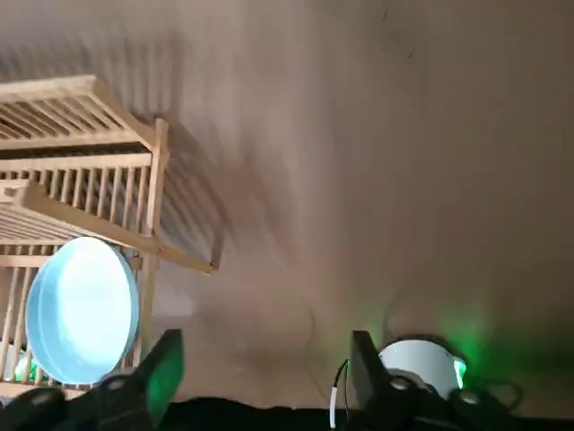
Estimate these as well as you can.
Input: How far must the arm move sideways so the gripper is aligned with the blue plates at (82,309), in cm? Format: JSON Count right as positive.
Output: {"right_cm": -28.3}
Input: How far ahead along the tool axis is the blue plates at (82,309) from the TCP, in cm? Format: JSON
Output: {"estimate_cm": 32.0}
